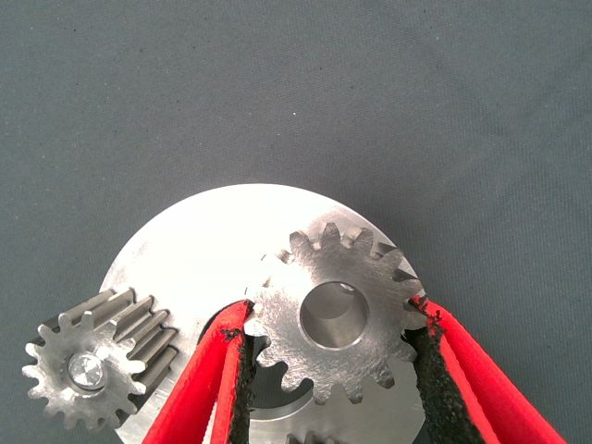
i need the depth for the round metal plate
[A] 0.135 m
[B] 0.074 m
[A]
